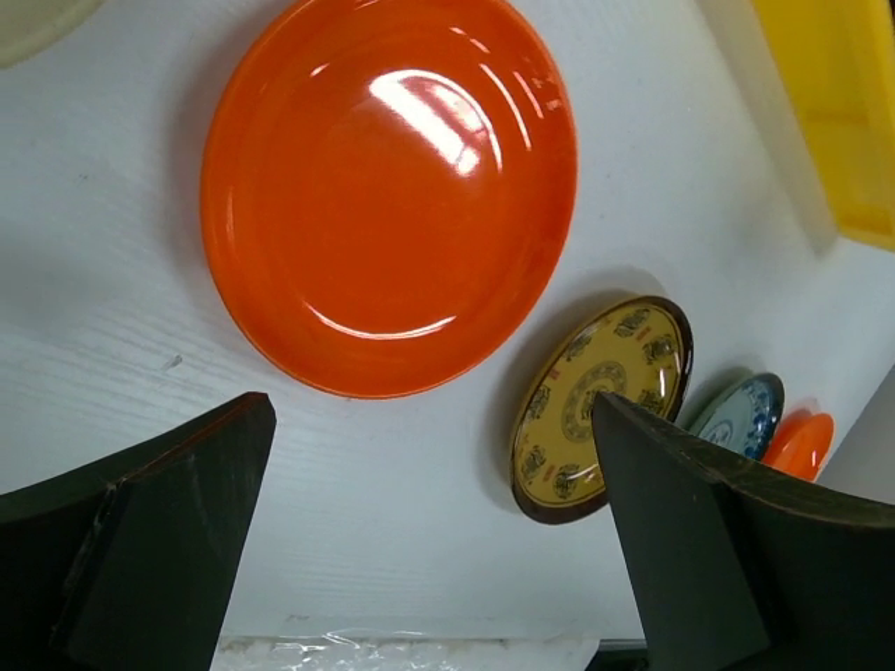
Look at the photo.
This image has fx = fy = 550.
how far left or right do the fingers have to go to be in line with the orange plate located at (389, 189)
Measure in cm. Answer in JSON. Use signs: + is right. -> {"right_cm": -1.7}
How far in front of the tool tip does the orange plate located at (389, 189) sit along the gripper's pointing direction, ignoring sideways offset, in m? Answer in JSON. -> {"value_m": 0.089}
